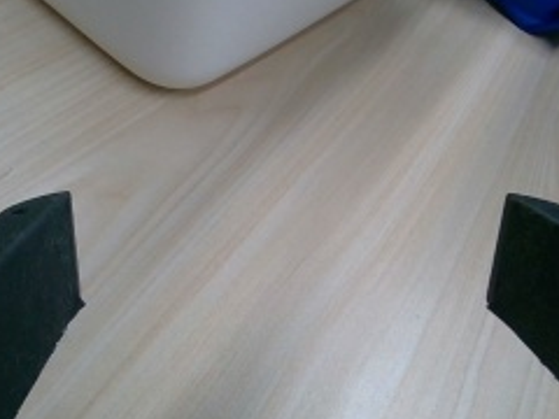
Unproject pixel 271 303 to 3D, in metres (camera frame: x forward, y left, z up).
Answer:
(0.205, 0.004, -0.038)

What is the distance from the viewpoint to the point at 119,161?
0.22 m

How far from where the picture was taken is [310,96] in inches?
11.06

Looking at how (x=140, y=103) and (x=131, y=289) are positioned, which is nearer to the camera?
(x=131, y=289)

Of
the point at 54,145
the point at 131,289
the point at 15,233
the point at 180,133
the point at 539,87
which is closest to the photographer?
the point at 15,233

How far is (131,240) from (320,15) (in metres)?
0.19

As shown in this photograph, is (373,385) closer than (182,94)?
Yes

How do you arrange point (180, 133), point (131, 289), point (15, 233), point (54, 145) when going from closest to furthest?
1. point (15, 233)
2. point (131, 289)
3. point (54, 145)
4. point (180, 133)

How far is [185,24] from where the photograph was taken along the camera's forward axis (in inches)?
8.27

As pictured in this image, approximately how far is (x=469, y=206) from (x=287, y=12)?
139mm

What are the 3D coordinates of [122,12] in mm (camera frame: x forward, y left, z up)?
(217, 70, 88)

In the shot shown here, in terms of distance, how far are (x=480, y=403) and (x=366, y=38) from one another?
8.83 inches

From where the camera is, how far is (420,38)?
0.35 metres

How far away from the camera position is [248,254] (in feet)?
0.70

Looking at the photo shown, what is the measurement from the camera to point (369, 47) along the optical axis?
12.77 inches

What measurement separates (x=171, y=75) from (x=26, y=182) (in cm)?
8.2

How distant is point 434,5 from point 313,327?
0.28 meters

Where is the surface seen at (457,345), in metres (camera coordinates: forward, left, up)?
(0.220, -0.074, -0.057)

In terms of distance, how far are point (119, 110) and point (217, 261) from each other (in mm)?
90

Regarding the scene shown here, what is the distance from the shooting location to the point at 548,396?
0.22 meters

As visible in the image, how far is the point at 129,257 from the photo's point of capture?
0.644ft

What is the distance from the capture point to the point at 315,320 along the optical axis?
207 mm

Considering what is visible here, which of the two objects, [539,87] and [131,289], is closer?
[131,289]
